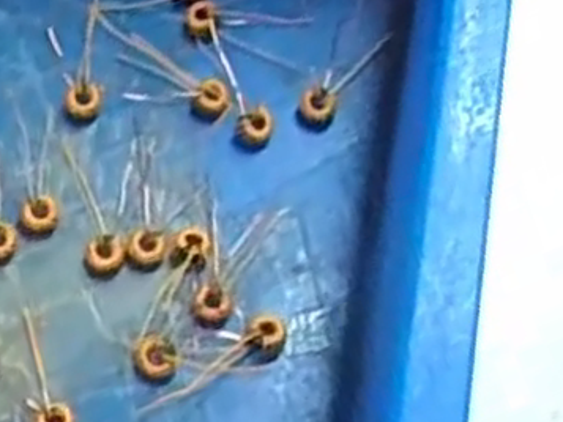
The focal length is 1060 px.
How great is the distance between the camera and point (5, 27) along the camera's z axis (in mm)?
342

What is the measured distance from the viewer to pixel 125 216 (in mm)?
315

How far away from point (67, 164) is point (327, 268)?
0.085m

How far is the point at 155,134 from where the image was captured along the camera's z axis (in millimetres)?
328

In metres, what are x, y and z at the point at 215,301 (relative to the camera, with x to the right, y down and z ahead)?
(-0.019, 0.026, 0.302)

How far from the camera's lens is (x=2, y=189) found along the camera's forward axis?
0.316m

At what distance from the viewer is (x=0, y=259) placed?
0.306 metres

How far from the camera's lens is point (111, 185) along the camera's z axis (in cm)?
31.9

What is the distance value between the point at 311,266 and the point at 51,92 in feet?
0.327

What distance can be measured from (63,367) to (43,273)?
0.096 ft

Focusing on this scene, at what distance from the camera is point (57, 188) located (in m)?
0.318

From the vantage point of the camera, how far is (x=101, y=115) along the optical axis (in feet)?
1.083

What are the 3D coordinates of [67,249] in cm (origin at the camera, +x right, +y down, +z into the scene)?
(-6.4, 1.1, 31.1)

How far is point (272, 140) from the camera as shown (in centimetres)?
32.7

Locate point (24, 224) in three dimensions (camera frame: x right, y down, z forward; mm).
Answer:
(-76, 4, 307)
